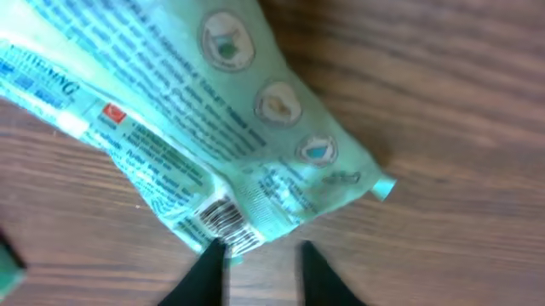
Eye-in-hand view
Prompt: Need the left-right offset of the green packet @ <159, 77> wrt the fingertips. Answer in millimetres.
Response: About 25 millimetres left, I think.

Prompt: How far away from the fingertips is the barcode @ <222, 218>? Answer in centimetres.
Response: 2.0 centimetres, roughly.

